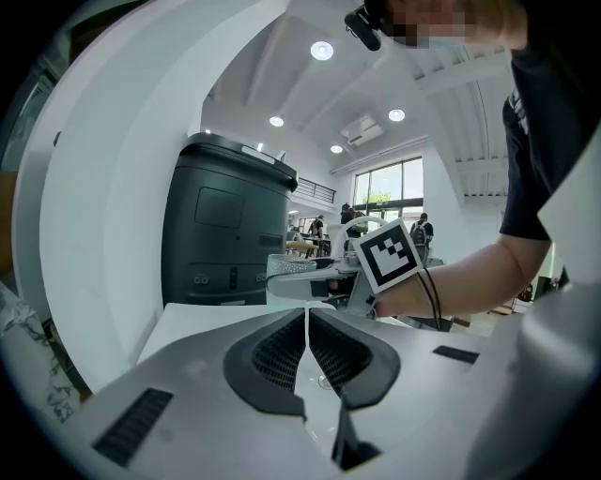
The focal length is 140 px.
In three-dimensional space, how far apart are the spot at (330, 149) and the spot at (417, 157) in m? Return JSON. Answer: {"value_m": 3.91}
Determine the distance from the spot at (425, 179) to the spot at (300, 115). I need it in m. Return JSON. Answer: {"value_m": 5.07}
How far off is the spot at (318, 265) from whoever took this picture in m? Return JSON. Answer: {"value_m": 0.23}
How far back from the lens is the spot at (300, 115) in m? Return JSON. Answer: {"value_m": 4.40}
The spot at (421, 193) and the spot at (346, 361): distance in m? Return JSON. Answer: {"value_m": 6.10}
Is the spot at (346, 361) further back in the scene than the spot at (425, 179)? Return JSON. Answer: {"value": false}
